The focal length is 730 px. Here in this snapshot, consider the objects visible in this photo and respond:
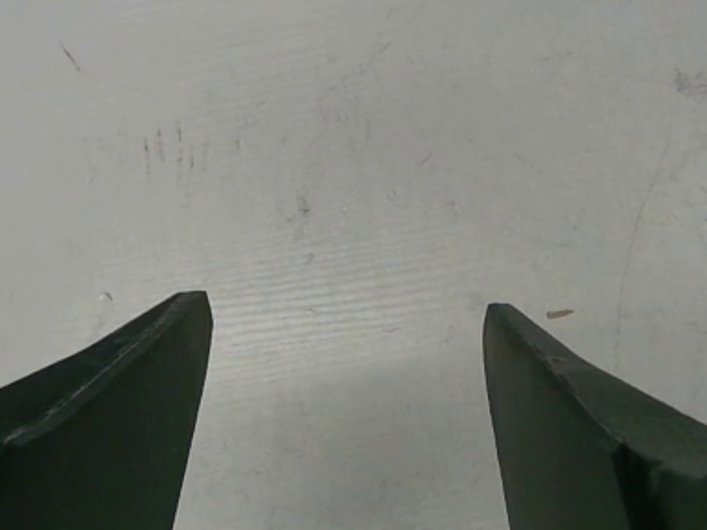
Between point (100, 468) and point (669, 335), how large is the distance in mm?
289

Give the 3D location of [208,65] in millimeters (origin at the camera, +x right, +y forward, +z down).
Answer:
(-69, 341, -95)

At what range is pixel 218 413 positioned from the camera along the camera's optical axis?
0.320m

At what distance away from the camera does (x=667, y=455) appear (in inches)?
2.85

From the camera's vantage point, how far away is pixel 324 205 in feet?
1.090

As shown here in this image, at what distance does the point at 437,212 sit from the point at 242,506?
0.155 metres

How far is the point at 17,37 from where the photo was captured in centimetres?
34.2

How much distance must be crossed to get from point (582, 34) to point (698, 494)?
32.7cm

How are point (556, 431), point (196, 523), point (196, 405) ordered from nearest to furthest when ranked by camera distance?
point (556, 431), point (196, 405), point (196, 523)

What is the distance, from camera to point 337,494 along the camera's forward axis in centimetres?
31.6

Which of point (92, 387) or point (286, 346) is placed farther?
point (286, 346)

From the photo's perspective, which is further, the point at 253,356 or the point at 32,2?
the point at 32,2

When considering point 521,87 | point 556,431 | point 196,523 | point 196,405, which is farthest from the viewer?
point 521,87

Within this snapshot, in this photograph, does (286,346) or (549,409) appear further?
(286,346)

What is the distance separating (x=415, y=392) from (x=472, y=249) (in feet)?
0.227

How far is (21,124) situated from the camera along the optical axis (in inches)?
13.27

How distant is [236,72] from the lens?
0.340 metres

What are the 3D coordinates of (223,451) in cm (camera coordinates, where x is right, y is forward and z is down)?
(-5.6, 31.8, 8.1)

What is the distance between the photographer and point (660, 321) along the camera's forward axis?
0.325 metres

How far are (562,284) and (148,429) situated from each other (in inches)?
9.82

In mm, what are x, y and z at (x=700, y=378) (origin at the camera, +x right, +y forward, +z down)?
(155, 322, 51)

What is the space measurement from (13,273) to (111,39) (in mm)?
118

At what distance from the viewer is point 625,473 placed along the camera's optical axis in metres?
0.070
